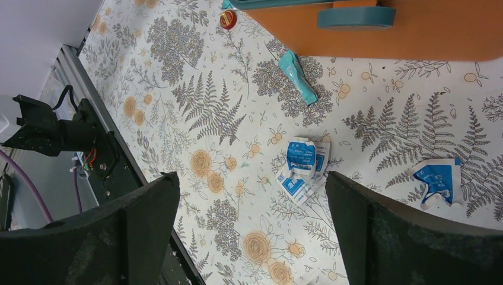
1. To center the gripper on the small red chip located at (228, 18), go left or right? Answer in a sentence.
The small red chip located at (228, 18) lies to the gripper's left.
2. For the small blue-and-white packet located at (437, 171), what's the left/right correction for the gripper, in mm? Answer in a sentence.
The sideways correction needed to align the end effector with the small blue-and-white packet located at (437, 171) is 169 mm right.
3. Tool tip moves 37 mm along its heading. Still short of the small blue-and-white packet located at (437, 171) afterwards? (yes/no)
yes
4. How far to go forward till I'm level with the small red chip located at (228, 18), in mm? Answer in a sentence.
The approach depth from the fingertips to the small red chip located at (228, 18) is about 298 mm.
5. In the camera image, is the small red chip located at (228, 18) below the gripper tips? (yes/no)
No.
